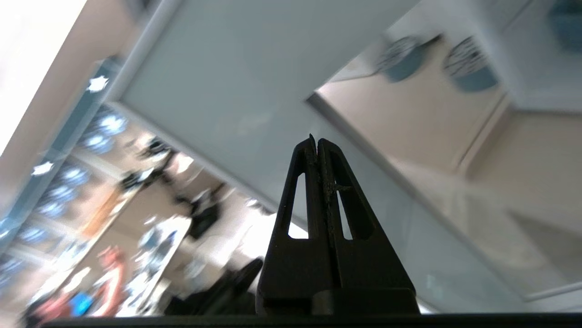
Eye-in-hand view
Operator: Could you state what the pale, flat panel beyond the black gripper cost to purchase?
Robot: The purchase price of the panel cannot be determined from a photograph.
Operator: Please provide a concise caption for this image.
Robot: Tilted wrist-camera view past a black gripper
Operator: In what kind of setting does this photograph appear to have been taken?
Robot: It appears to have been taken indoors, in a cluttered room with bright lights.
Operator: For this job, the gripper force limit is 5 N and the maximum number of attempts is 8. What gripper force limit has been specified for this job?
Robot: The specified gripper force limit is 5 N.
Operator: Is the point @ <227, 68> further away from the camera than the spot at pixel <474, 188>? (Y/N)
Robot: N
